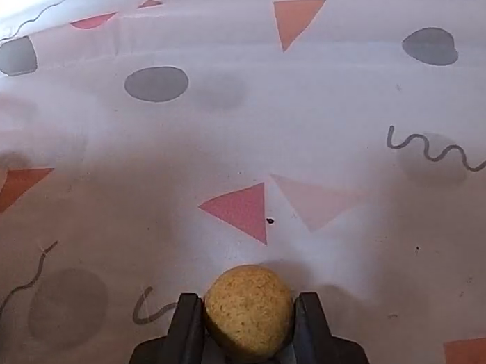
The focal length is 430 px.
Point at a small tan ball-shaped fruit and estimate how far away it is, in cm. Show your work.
Position in the image: (247, 303)
Edges: (243, 265), (256, 361)
Size in the image = sqrt((256 - 243)**2 + (361 - 265)**2) = 97 px
True size ~ 2.7 cm
Distance from the camera = focal length * true size / size in the image = 430 * 2.7 / 97 = 12.0 cm
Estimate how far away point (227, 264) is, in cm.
14.0
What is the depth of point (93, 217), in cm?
15.7
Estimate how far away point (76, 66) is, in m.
0.218
